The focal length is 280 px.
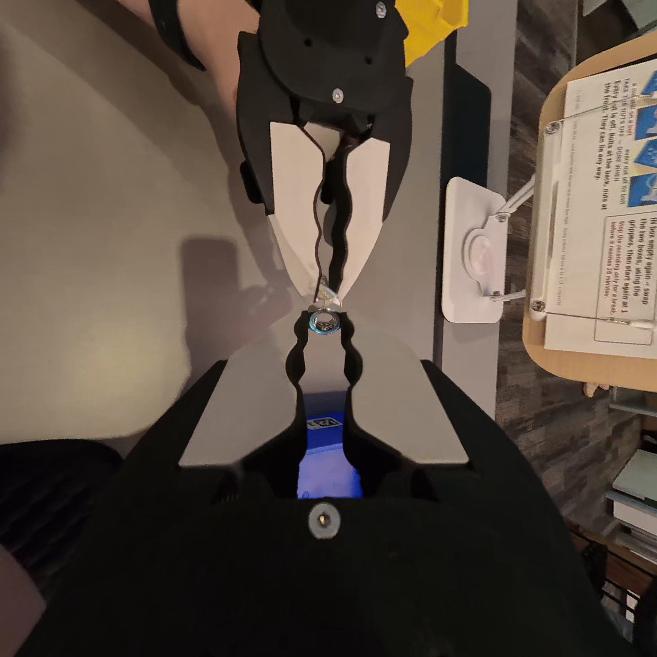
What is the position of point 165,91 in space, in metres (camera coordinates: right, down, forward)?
(-0.142, -0.206, 0.240)

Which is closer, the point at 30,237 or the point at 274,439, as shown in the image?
the point at 274,439

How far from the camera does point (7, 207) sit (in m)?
0.197

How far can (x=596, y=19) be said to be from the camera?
7.718 feet

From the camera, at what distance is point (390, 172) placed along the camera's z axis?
15.5 cm

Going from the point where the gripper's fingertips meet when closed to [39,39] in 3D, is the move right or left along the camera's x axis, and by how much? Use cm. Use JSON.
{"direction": "left", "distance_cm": 20.8}

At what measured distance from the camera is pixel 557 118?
0.304 meters

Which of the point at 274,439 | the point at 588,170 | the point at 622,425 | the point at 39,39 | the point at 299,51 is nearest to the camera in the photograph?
the point at 274,439

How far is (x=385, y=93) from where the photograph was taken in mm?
140

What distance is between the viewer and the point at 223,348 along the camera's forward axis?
0.275 meters

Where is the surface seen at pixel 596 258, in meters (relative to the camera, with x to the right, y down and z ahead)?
(0.274, -0.072, 0.282)

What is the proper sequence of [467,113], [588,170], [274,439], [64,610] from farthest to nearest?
[467,113] > [588,170] > [274,439] > [64,610]

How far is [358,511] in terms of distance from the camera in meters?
0.052

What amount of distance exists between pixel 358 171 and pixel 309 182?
0.028 m

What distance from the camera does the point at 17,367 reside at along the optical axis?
20.3 centimetres

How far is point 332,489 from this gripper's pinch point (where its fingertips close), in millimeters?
286

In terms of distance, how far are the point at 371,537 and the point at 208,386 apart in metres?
0.061

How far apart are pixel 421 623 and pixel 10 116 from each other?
34.3 cm

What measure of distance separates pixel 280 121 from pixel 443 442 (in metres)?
0.150

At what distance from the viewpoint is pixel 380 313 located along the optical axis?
1.220 feet

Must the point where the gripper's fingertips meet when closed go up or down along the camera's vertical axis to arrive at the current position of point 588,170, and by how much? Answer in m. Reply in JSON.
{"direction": "up", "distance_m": 0.157}

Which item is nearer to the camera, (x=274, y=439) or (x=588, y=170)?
(x=274, y=439)

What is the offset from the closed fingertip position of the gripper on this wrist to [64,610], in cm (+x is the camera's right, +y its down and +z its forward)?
(-4.0, 5.0, -10.3)

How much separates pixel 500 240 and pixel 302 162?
1.572 feet

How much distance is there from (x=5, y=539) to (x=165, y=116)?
1.135 feet

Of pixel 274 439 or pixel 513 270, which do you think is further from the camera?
pixel 513 270

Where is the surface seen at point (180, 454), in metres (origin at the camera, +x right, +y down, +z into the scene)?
(-0.035, 0.030, 0.065)
